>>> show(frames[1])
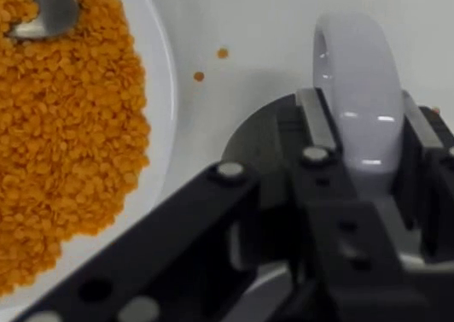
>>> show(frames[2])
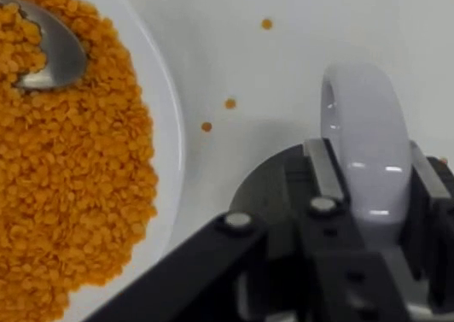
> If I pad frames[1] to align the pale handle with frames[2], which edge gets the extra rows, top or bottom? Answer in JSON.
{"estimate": "top"}
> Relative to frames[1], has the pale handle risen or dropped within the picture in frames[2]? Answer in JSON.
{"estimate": "dropped"}
